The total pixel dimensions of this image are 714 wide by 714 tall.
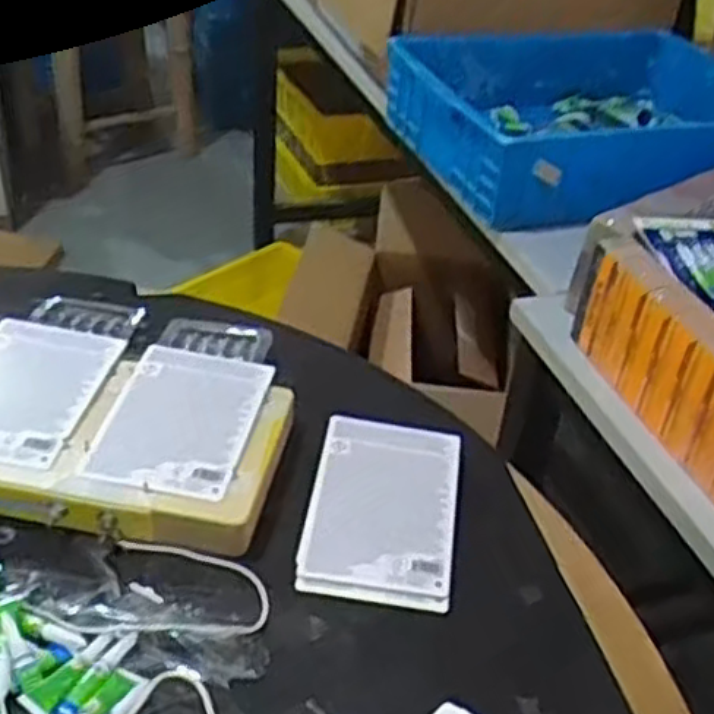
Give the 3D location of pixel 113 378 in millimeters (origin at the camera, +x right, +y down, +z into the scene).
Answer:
(-207, 18, 796)

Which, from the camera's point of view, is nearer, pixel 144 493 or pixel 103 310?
pixel 144 493

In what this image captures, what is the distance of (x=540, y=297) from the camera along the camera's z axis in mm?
1051

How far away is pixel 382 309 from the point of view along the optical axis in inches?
70.67

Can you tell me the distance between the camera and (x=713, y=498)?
30.73 inches

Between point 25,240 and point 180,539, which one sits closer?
point 180,539

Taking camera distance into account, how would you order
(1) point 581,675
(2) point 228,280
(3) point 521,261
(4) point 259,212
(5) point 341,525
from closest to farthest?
(1) point 581,675 < (5) point 341,525 < (3) point 521,261 < (2) point 228,280 < (4) point 259,212

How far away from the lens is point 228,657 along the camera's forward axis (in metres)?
0.631

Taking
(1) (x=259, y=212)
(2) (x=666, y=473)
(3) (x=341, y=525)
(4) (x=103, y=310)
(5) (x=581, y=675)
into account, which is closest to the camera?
(5) (x=581, y=675)

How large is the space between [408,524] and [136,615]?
0.219 metres

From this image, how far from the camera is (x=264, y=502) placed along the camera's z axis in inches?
28.69

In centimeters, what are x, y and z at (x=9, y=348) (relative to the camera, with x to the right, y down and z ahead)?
(-30.3, -0.7, 82.3)

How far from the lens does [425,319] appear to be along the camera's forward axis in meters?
1.806

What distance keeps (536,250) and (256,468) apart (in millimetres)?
510

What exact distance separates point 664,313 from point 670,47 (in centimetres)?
84.2

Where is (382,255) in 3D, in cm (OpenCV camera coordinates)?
(5.1, -20.0, 183.1)

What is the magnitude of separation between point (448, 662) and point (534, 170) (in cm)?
67.4

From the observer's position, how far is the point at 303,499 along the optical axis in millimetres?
748

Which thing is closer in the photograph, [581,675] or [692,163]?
[581,675]

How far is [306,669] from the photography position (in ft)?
2.078

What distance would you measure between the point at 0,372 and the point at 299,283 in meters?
0.966

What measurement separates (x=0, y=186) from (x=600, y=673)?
2265 millimetres

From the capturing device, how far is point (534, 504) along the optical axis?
783 mm
